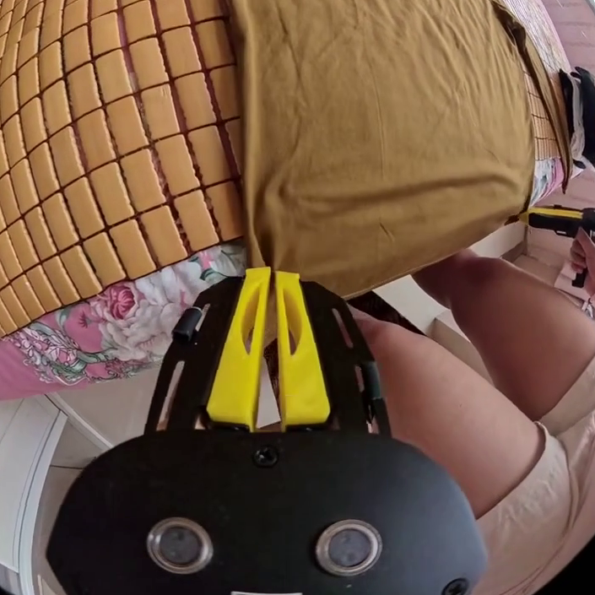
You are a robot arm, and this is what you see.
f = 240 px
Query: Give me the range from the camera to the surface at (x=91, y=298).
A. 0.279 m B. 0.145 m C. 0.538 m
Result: B. 0.145 m
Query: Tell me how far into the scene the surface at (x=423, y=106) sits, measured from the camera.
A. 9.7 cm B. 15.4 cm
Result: B. 15.4 cm
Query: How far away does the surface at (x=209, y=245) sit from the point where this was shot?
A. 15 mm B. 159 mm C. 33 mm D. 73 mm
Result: B. 159 mm
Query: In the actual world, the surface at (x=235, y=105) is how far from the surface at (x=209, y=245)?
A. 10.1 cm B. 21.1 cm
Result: A. 10.1 cm
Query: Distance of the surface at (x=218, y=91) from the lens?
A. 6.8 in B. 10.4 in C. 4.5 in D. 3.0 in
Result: C. 4.5 in
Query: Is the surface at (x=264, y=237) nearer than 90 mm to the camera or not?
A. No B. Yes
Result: A. No
